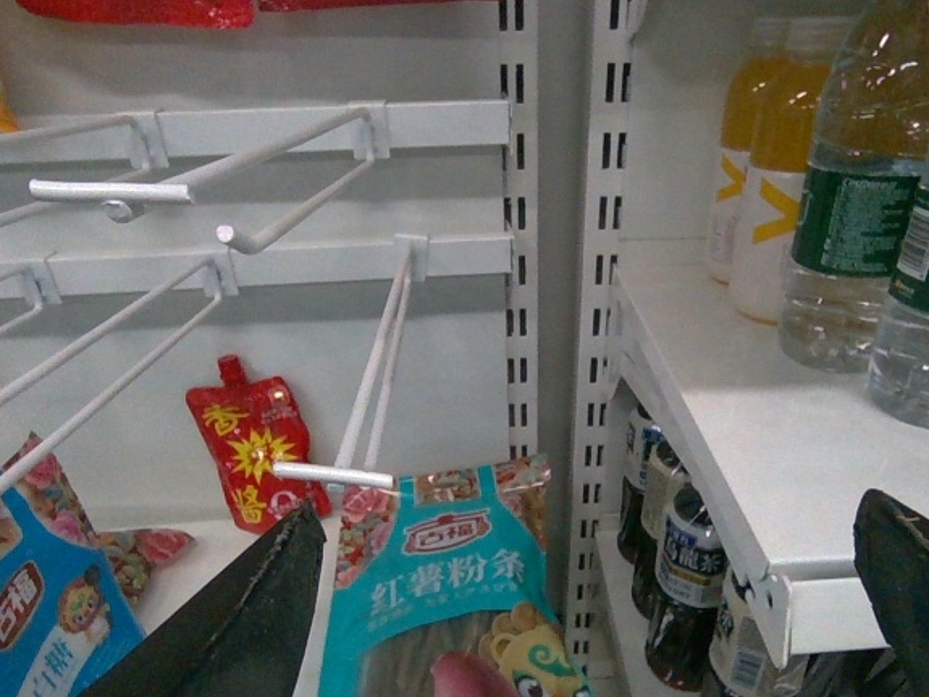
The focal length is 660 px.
Input: With 8cm more along my pointing direction, would I still be short of the teal snack bag at (x=65, y=621)?
Output: yes
Input: Tell me the along-axis distance from the gripper's tips to the teal noodle packet at (x=449, y=667). [cm]
Output: 20.3
Input: Left/right offset of the teal snack bag at (x=65, y=621) with respect to the end effector? [cm] Positive means right.
Output: -27.2
Input: Identify whether the teal noodle packet at (x=449, y=667) is left or right of the gripper in the image.
Output: left
Input: Per the end effector's camera, does it need to go up or down to point at the teal noodle packet at (x=449, y=667)?
Output: down
